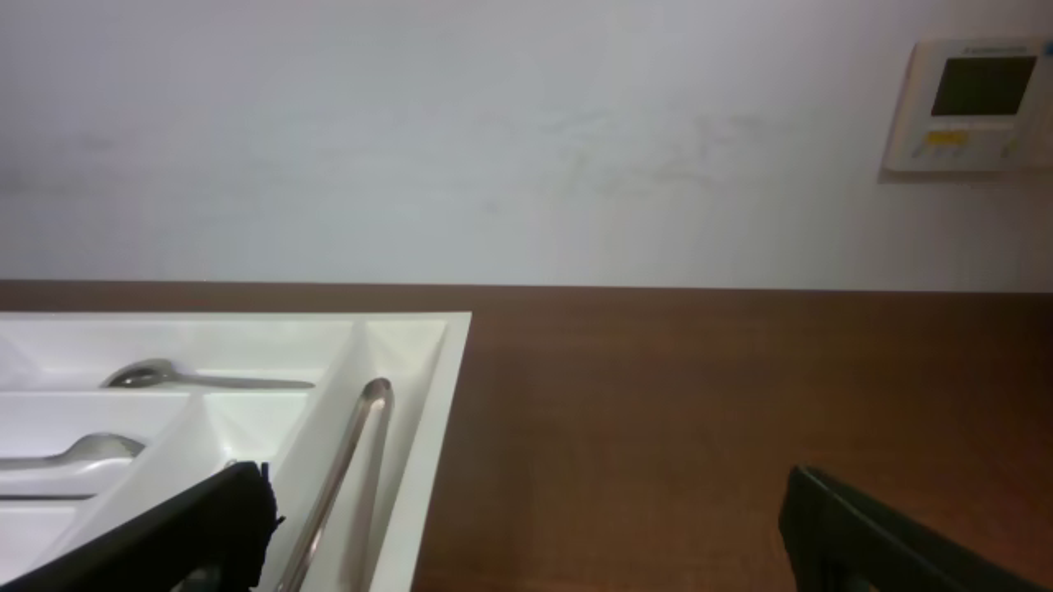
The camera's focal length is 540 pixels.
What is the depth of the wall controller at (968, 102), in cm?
51.9
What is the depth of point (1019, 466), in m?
0.358
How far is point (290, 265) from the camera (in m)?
0.659
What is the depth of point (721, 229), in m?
0.598
